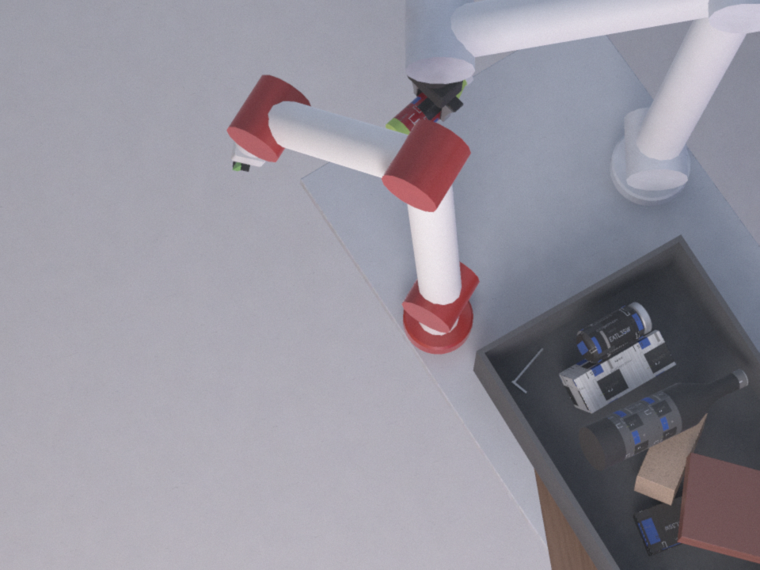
- Tell me how far into the scene the hex key at (x=524, y=370) sits, measured from the camera. Use m.
- ~3.97 m
- Looking at this photo, what's the depth of the box at (x=667, y=465), in m?
- ~3.84 m
- what's the real distance the hex key at (x=524, y=370) to the jar at (x=613, y=332)
Use m.
- ~0.19 m
- Along the viewing direction, how far away is the jar at (x=613, y=332), in m?
- ~3.85 m
